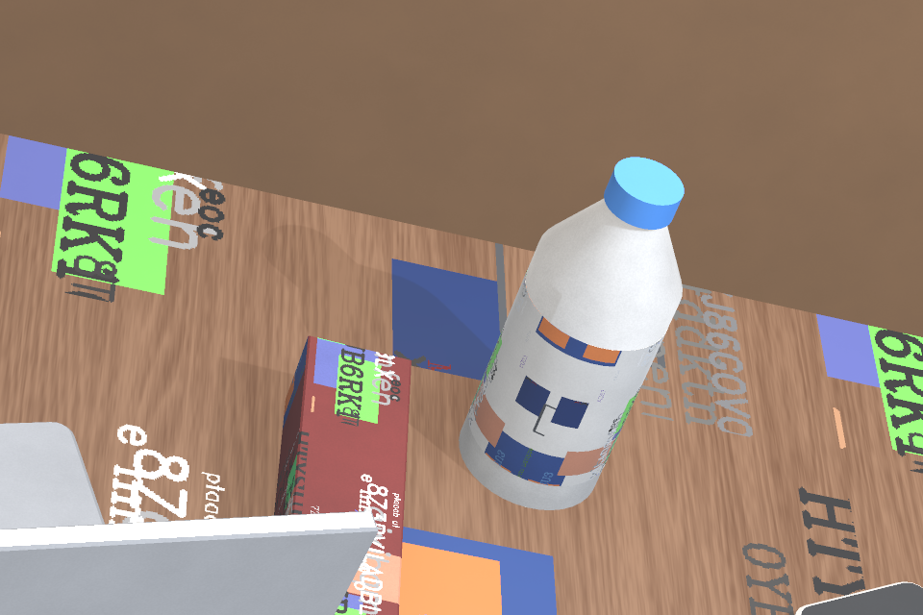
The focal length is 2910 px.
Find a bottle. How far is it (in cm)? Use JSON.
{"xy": [578, 343], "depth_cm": 119.3}
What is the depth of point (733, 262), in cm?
146.0
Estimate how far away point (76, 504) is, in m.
1.156
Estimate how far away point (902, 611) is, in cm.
125.7
